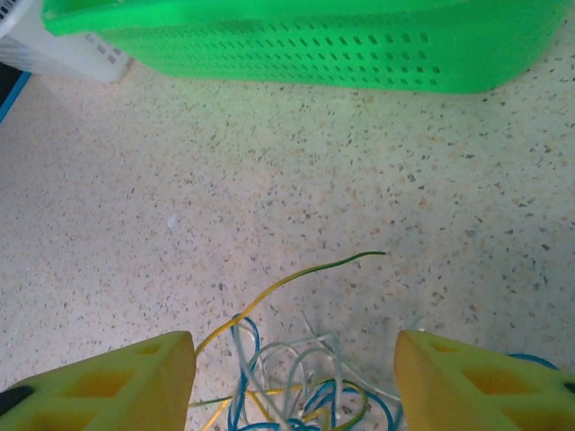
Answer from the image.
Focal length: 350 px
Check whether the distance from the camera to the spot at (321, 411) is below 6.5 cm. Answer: No
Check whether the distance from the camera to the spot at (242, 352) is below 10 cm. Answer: No
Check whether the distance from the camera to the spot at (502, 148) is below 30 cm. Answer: Yes
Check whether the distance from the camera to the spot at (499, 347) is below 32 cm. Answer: Yes
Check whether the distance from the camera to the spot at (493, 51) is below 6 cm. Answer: No
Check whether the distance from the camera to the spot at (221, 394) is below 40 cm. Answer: Yes
